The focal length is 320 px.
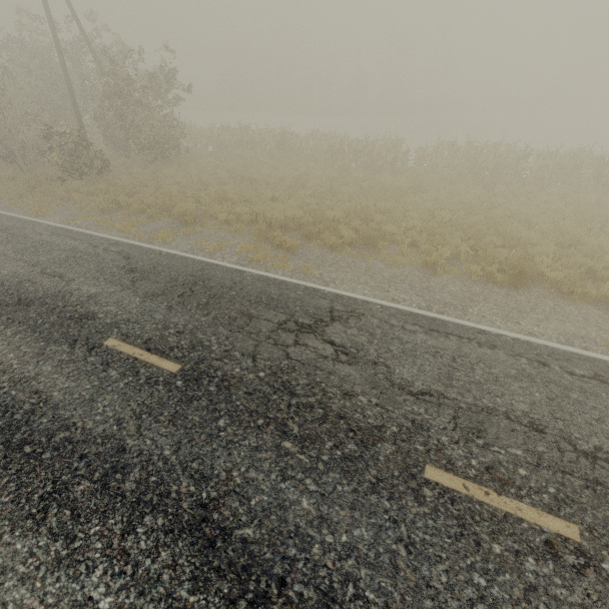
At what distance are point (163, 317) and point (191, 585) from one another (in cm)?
471

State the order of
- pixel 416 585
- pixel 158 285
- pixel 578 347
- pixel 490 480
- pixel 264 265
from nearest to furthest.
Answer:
pixel 416 585
pixel 490 480
pixel 578 347
pixel 158 285
pixel 264 265

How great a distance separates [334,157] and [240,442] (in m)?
18.8

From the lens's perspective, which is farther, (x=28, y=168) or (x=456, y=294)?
(x=28, y=168)

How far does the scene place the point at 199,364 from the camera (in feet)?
18.5

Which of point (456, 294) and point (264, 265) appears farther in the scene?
point (264, 265)

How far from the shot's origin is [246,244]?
9.81 m

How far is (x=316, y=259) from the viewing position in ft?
30.8

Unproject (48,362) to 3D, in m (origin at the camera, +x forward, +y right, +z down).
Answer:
(5.71, -4.51, 1.01)

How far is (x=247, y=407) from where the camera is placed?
4.89 metres

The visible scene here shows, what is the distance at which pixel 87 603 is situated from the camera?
3.16 meters

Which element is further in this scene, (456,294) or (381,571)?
(456,294)

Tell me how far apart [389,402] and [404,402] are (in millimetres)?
232

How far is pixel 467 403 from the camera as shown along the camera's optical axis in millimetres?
4932

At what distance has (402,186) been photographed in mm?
14638

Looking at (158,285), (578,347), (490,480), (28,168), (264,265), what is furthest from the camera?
(28,168)

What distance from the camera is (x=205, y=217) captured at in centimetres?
1227

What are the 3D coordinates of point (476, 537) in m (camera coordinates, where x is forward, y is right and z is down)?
(3.50, 1.87, 2.53)

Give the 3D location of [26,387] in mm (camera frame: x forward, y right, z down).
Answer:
(5265, -4513, 1339)

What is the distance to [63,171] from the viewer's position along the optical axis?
16853 mm

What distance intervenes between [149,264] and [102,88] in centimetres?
1296

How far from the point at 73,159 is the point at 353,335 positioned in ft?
56.1

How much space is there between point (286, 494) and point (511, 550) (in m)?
2.47
